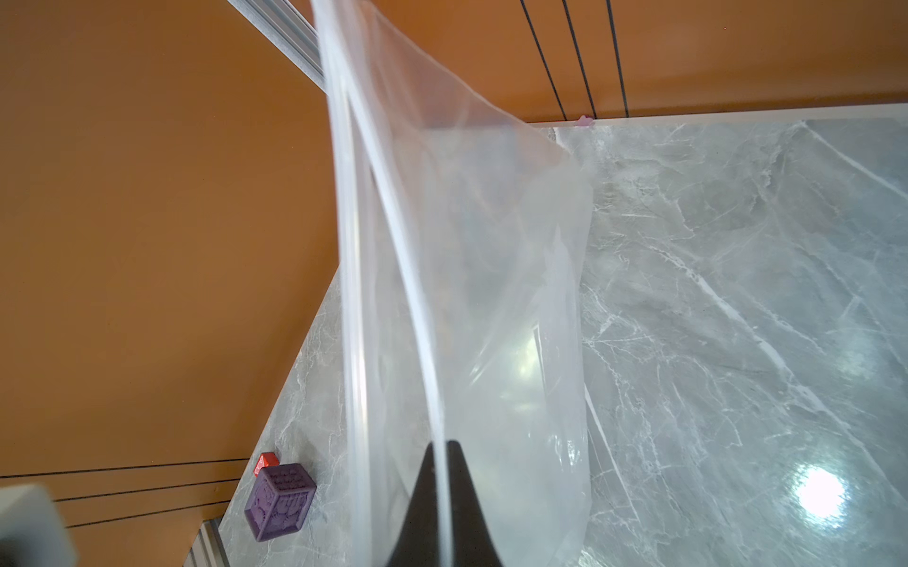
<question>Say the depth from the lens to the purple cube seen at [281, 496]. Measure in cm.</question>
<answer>38.7cm</answer>
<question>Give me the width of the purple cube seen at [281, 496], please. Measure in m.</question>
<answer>0.076m</answer>
